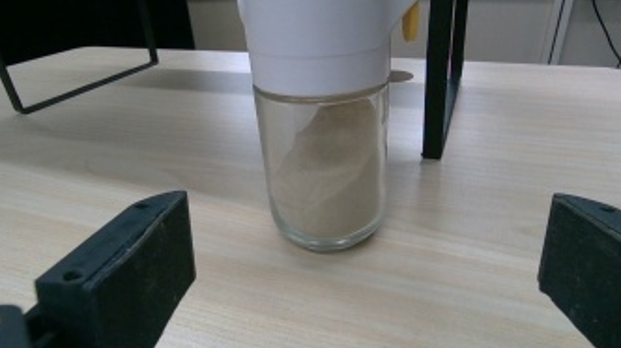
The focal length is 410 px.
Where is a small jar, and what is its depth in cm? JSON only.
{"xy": [322, 131], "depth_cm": 20.6}
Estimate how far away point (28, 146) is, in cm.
39.1
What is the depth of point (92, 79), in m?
0.600
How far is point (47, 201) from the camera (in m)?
0.299
